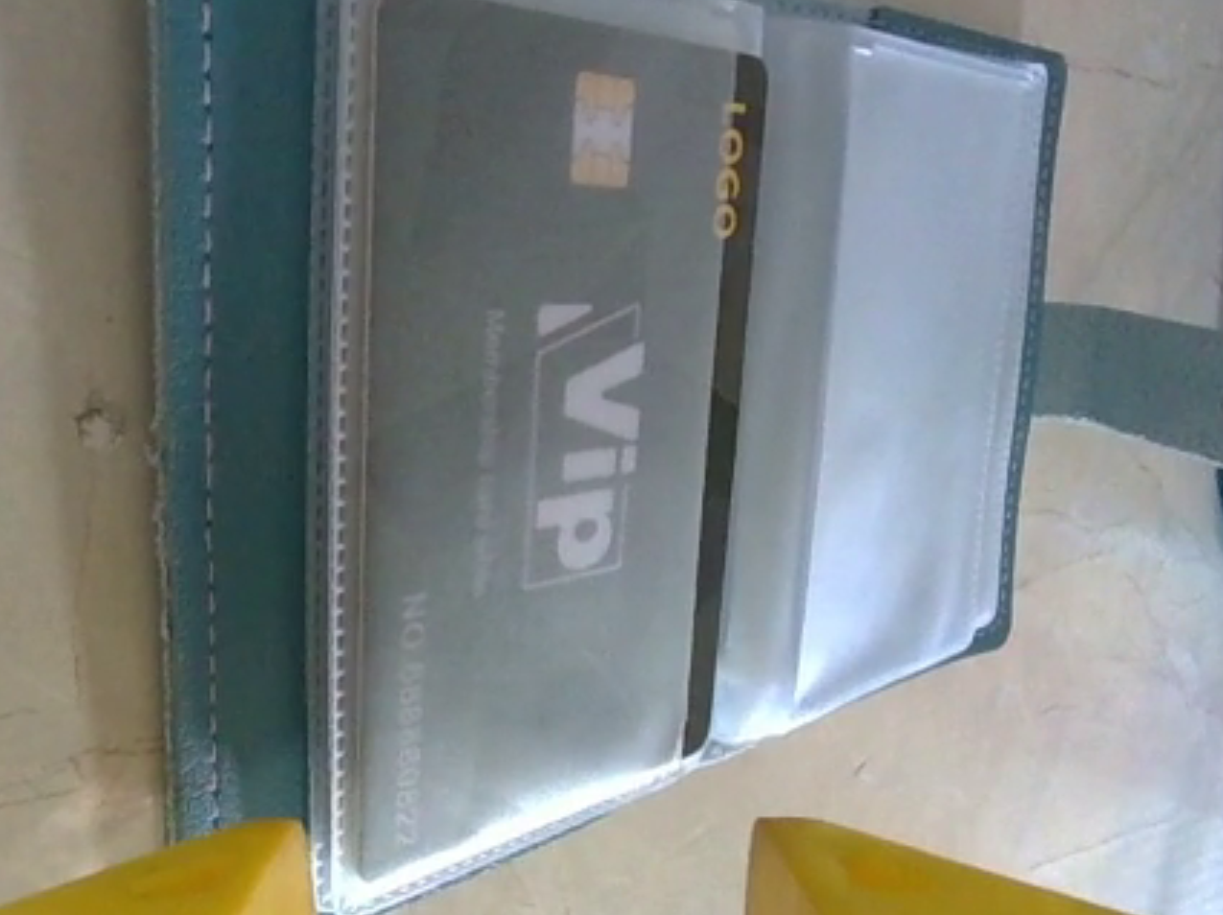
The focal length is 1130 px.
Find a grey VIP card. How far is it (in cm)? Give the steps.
Pixel: (565, 162)
Opposite edges: (502, 830), (573, 21)
Size in the image = sqrt((573 - 502)^2 + (830 - 21)^2) = 812 px
Physical size: about 8.5 cm
Distance = focal length * physical size / size in the image = 1130 * 8.5 / 812 = 11.8 cm
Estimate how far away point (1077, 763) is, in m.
0.263
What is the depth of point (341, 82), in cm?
9.5
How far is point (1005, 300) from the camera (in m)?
0.179
